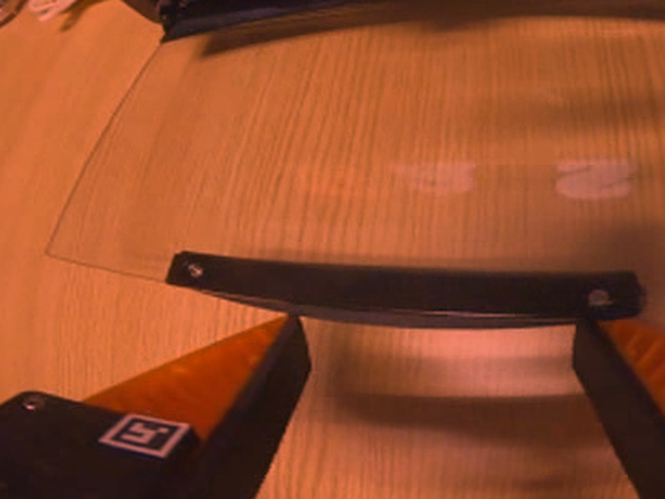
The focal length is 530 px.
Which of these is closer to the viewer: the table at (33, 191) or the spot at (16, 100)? table at (33, 191)
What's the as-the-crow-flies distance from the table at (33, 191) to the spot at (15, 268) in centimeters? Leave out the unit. 6.6
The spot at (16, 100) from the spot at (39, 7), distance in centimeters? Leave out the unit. 12.7
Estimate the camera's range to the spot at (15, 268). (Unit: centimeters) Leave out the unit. 33.7
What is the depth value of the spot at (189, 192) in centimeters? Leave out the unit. 27.0
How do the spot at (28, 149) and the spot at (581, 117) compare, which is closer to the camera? spot at (581, 117)
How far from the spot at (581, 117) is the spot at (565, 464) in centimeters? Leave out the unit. 15.6
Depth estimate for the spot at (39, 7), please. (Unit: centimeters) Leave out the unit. 42.7
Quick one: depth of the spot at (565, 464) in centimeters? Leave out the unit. 16.8
